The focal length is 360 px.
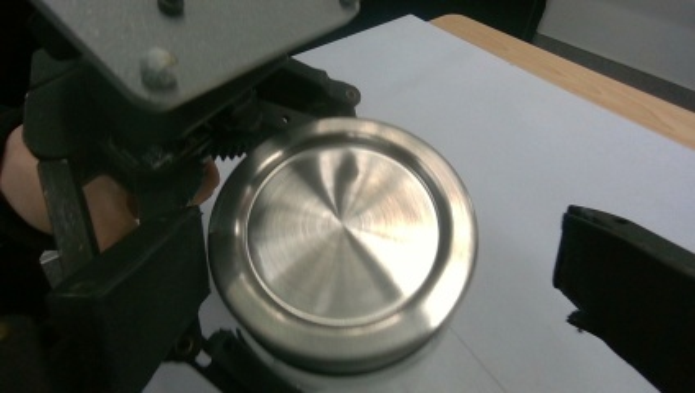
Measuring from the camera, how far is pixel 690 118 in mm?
398

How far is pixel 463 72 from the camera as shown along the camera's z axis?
44.4cm

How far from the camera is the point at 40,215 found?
140 millimetres

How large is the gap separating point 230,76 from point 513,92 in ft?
1.400

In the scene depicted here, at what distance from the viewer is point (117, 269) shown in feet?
0.231

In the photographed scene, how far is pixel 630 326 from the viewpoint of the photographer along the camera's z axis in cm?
8.5

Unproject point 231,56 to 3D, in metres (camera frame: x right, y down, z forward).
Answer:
(-0.018, -0.022, 0.056)

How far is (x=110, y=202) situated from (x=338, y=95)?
0.274ft

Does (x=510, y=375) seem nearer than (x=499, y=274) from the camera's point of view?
Yes

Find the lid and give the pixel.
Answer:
(345, 238)

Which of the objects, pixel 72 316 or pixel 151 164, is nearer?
pixel 72 316

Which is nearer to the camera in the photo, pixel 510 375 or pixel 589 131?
pixel 510 375

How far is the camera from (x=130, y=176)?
8.5 cm

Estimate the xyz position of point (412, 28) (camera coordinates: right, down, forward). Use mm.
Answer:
(97, -248, 526)

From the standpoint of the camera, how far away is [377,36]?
515mm

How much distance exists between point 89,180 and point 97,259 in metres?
0.021

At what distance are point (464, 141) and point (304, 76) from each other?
272 mm

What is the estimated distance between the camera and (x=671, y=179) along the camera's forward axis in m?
0.309
